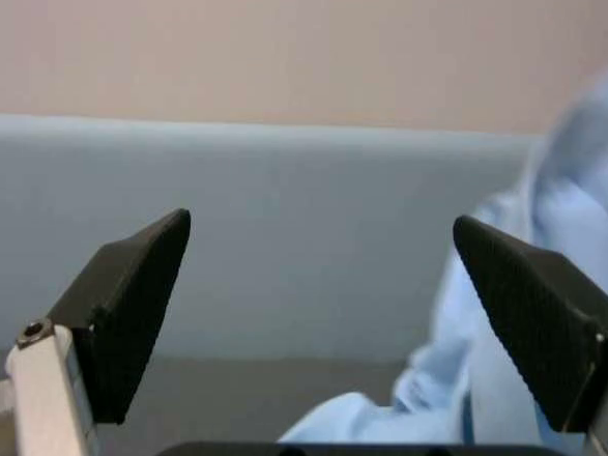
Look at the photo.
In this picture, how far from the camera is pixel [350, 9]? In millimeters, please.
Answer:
764 millimeters
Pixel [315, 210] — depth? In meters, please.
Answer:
0.692 meters
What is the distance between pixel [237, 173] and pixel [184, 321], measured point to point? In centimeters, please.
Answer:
25.8 centimeters
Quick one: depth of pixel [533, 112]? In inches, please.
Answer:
32.5 inches
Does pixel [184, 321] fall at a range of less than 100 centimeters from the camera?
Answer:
Yes
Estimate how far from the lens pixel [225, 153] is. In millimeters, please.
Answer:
675 millimeters
